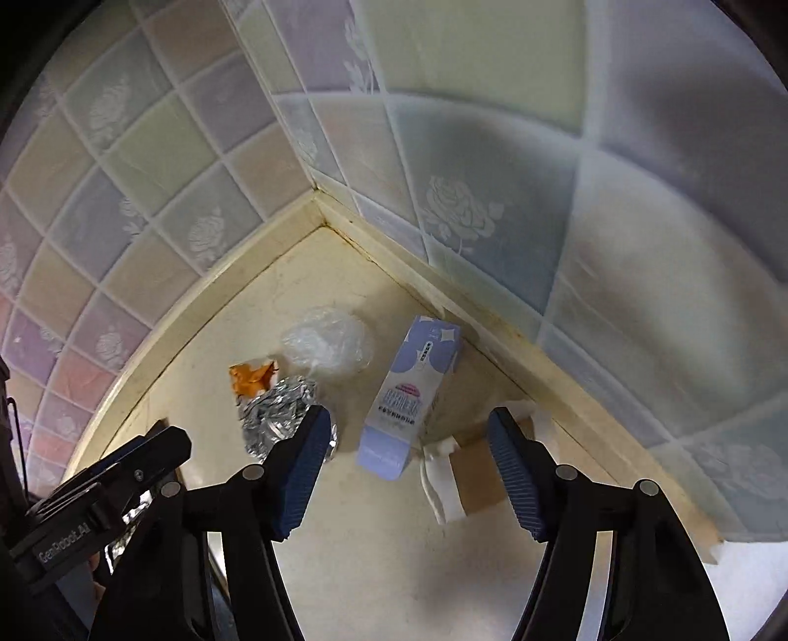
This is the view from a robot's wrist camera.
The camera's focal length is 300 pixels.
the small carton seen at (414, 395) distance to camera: 7.3 inches
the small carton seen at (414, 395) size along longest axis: 4.5 inches
